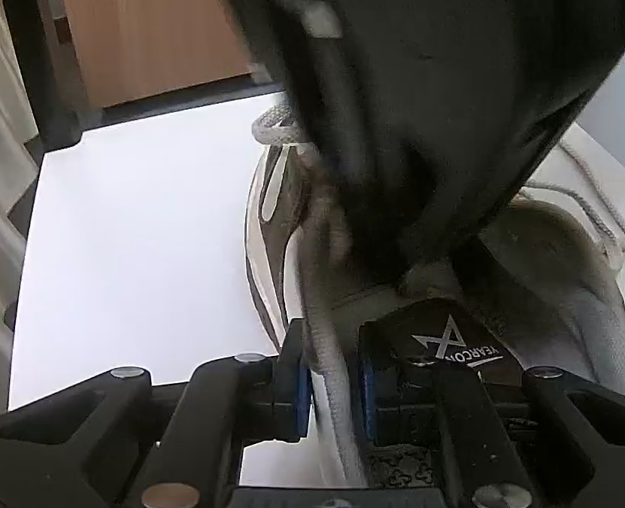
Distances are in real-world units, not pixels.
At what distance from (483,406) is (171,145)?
0.291 metres

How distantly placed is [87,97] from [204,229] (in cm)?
81.7

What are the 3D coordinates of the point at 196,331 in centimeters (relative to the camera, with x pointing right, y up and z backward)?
(-5.1, -3.4, -24.3)

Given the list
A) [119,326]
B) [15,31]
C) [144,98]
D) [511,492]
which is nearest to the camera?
[511,492]

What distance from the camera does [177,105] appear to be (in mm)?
1052

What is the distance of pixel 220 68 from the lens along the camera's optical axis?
1023mm

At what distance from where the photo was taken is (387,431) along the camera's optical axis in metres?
0.101

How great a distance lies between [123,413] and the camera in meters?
0.083

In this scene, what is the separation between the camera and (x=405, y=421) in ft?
0.322

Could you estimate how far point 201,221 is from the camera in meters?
0.291

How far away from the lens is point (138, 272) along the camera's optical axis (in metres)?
0.268

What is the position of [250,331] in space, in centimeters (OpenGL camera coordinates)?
(-2.7, -3.4, -24.3)

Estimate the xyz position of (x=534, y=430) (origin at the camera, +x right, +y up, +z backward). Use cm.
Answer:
(3.6, -3.0, -8.5)

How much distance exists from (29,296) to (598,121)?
2.641 ft

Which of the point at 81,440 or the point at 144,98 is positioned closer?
the point at 81,440

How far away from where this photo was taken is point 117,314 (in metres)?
0.250

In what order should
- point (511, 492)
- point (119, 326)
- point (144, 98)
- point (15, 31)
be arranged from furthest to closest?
1. point (144, 98)
2. point (15, 31)
3. point (119, 326)
4. point (511, 492)

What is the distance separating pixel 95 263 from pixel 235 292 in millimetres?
77

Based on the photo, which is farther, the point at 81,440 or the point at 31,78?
the point at 31,78

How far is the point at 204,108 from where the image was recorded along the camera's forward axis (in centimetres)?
36.4

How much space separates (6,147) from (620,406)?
0.712 m

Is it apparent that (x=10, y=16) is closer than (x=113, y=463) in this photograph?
No

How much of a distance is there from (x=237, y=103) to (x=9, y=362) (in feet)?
0.966
